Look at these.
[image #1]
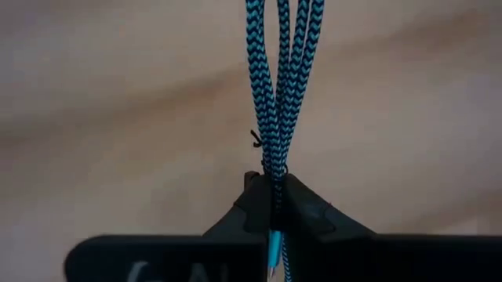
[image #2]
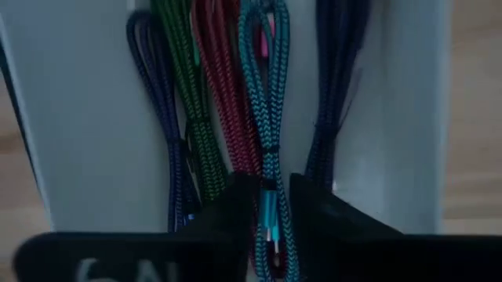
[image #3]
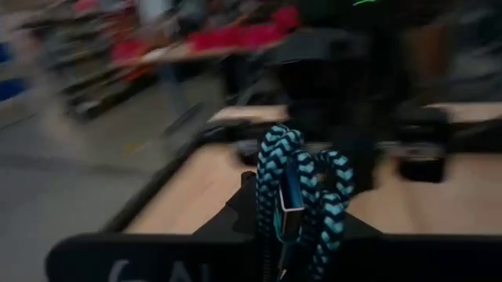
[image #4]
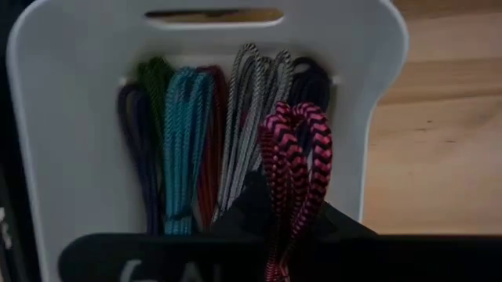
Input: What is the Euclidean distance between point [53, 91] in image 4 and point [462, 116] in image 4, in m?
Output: 0.220 meters
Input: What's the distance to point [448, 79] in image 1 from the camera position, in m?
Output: 0.182 meters
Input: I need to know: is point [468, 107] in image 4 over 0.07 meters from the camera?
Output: Yes
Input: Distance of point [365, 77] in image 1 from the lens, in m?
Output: 0.175 meters
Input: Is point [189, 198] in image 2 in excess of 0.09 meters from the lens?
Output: Yes
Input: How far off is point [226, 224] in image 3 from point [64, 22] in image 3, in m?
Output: 4.365 meters
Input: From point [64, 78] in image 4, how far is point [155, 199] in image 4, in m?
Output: 0.077 meters
